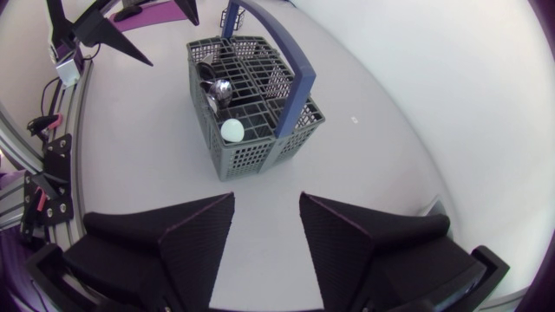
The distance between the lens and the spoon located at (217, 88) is 8 in.
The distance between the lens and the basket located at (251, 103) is 10 in.
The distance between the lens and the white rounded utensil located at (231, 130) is 8 in.
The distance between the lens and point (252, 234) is 11 in.
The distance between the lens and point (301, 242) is 11 in.
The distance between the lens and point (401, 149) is 19 in.
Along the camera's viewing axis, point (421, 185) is 17 in out.
